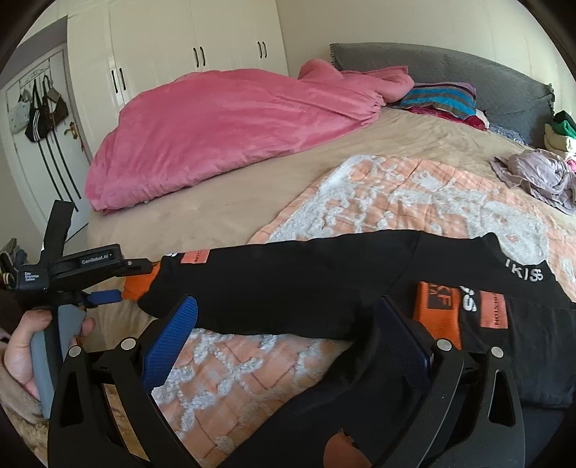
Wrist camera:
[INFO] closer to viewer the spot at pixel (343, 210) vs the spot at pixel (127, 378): spot at pixel (127, 378)
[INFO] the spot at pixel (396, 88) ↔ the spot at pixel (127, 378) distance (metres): 1.68
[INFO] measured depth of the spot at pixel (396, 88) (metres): 1.10
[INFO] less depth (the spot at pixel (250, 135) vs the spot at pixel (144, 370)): spot at pixel (144, 370)
